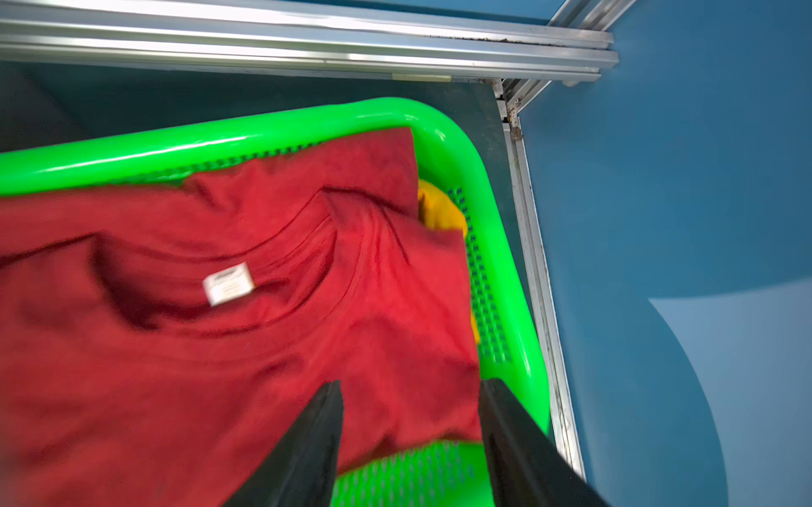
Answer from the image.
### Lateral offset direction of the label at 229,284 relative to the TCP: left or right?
Should be left.

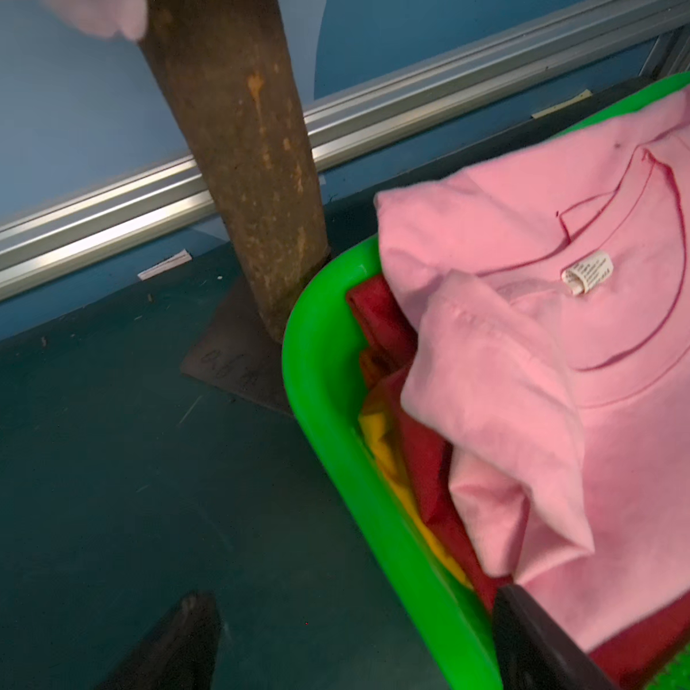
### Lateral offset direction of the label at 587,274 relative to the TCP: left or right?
Should be right.

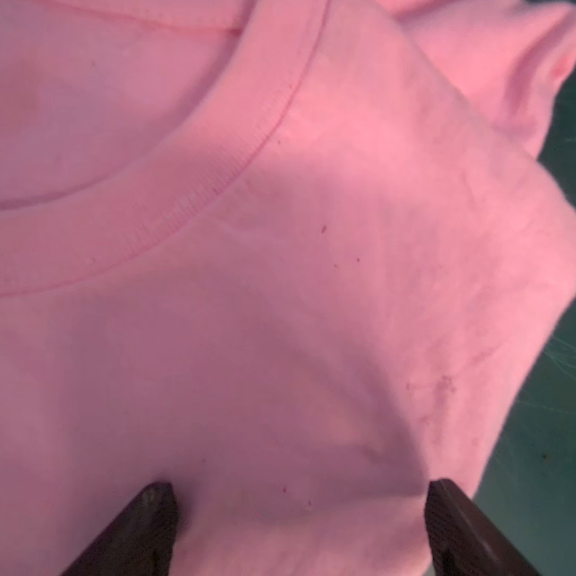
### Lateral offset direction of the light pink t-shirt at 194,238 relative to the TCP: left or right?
Should be left.

